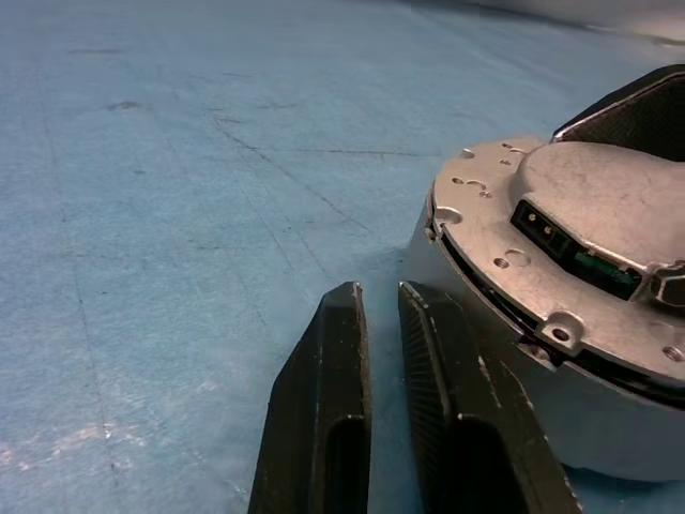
From the camera's point of view, how much farther is pixel x=45, y=112 than pixel x=542, y=247?
around 0.077 meters

Along the viewing direction, how far away is pixel x=630, y=184?
around 0.100 meters

Camera-to-pixel x=521, y=181 range?
around 0.100 meters

Tell me which of pixel x=243, y=54 and pixel x=331, y=273 sits nearer to the lens.
pixel x=331, y=273

